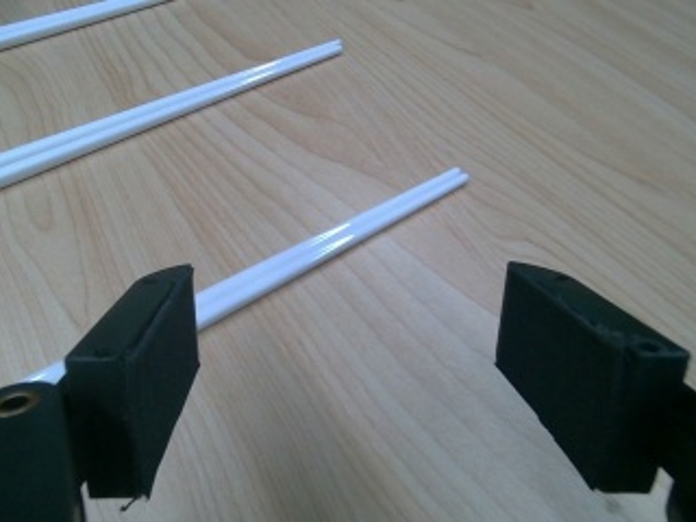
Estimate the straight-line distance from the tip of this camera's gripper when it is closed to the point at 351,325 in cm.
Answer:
5.5

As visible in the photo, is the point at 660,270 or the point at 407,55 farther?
the point at 407,55

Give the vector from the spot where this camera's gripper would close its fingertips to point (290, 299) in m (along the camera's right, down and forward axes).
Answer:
(-0.020, 0.007, 0.055)

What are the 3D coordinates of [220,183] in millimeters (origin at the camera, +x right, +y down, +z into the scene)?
(-53, -32, 194)

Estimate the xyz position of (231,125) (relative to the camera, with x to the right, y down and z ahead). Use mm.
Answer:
(-54, -63, 214)

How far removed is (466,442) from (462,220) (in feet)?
0.286

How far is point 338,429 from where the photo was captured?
0.475 feet

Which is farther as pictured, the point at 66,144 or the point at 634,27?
the point at 634,27

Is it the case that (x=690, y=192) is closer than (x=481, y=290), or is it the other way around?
(x=481, y=290)

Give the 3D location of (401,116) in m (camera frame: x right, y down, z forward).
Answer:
(0.025, -0.069, 0.228)

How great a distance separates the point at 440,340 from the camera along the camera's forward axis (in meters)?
0.165

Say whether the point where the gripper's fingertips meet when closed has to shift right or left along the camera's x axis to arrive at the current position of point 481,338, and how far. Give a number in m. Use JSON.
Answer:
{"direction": "right", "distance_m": 0.047}

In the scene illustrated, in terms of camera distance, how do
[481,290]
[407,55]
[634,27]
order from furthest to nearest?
[634,27]
[407,55]
[481,290]

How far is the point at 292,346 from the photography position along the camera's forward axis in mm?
158

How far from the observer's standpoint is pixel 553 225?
19.9cm

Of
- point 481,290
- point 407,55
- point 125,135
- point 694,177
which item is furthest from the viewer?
point 407,55

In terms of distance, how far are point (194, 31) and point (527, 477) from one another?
0.259 m

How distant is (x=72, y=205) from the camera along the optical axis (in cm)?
18.1

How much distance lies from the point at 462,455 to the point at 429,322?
0.044 metres

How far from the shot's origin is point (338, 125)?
8.66 inches

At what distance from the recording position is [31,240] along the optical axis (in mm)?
170

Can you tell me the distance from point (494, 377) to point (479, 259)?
47 mm

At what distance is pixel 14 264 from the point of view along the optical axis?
0.163 meters

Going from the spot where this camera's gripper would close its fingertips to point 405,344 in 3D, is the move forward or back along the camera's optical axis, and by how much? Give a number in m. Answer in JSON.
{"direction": "forward", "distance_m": 0.050}

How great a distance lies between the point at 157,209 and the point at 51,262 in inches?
1.71

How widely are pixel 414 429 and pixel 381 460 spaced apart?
0.046ft

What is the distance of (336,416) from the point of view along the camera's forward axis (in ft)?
0.482
